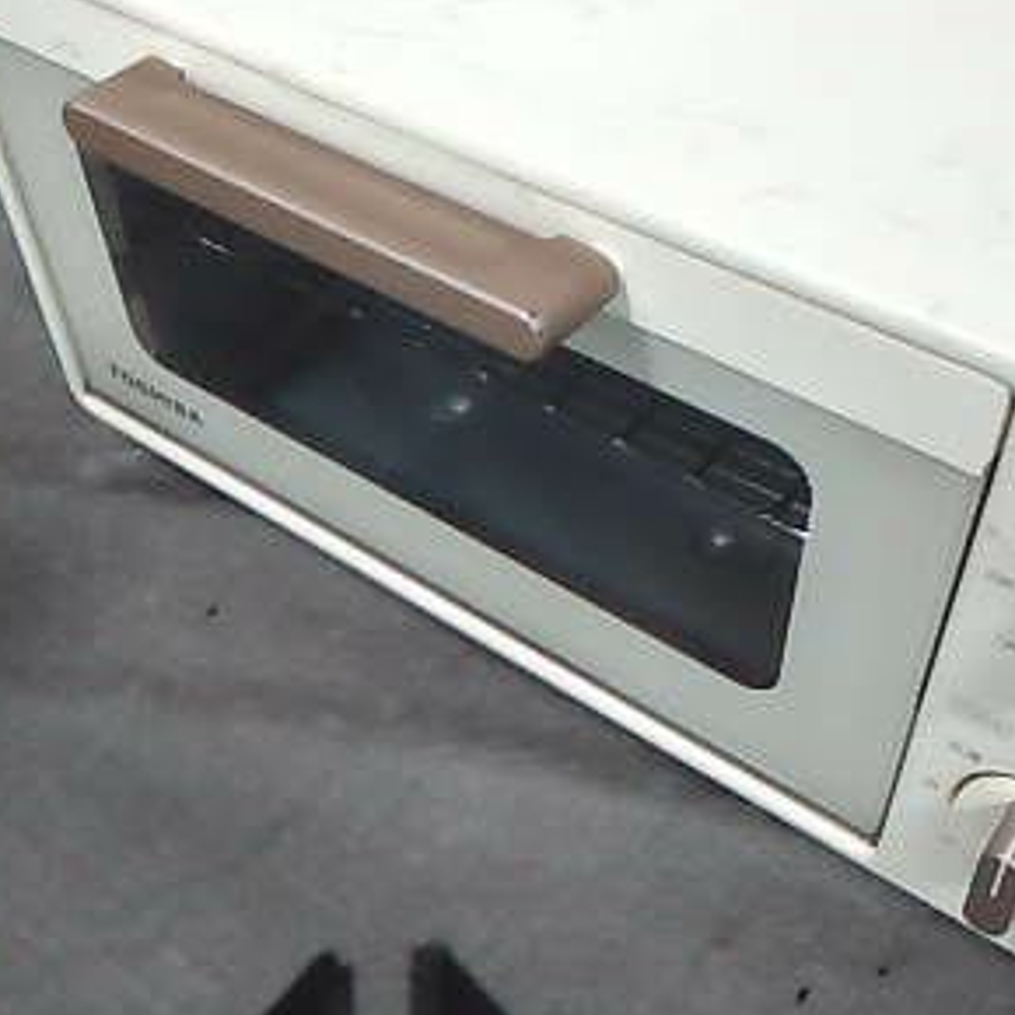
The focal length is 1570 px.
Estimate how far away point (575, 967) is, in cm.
42.9
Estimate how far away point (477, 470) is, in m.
0.43
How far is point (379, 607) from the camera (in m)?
0.51
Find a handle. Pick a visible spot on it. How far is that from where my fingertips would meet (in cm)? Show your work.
Where the fingertips would meet: pixel (387, 1003), depth ~ 12.3 cm
Handle: pixel (512, 288), depth ~ 31.2 cm
Ahead = object depth - fingertip depth = 31.2 - 12.3 = 18.9 cm
Right of the fingertips ~ 2.6 cm
Down from the fingertips ~ -9.6 cm
Distance = sqrt(ahead**2 + right**2 + down**2) = sqrt(18.9**2 + 2.6**2 + (-9.6)**2) = 21.4 cm
